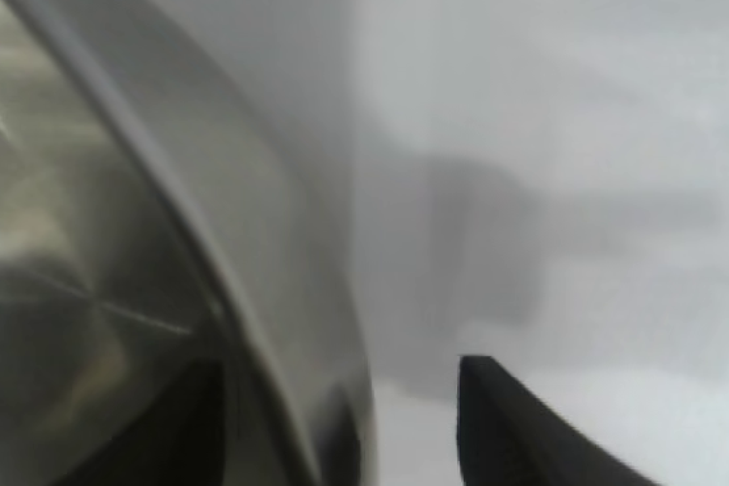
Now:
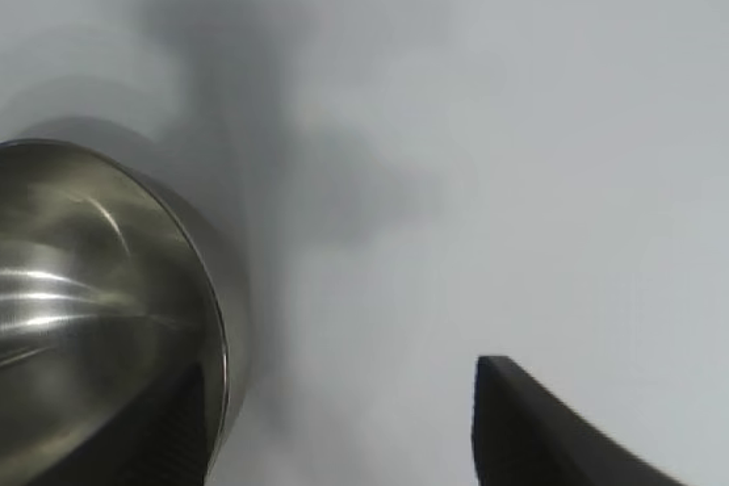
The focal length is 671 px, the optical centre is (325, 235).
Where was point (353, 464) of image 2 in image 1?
out of view
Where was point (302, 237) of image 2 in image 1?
[581, 197]
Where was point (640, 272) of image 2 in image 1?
out of view
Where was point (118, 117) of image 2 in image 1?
out of view
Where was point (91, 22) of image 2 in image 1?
out of view
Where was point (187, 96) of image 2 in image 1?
out of view
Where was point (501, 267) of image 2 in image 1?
out of view
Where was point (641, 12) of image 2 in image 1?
out of view
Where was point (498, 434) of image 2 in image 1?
on the gripper
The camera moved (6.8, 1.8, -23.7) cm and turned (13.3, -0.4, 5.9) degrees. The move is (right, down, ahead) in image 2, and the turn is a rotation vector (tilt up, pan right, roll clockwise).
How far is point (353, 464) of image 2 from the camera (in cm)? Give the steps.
Match in image 1: out of view, so can't triangulate
Depth ~ 37.0 cm
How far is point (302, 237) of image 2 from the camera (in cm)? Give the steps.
Match in image 1: (581, 197)
Lens distortion: small
Corrected for the turn = (581, 197) rotated by (-13.3, 0.4, -5.9) degrees = (592, 327)
Parallax in x = 592 - 302 = 290 px
Pixels from centre = 592 - 325 = 267 px
Depth = (focal length * move right - pixels from centre * move ahead) / parallax = (671 * 6.8 - 267 * (-23.7)) / 290 = (4562.8 - (-6327.9)) / 290 = 10890.7 / 290 = 37.6 cm
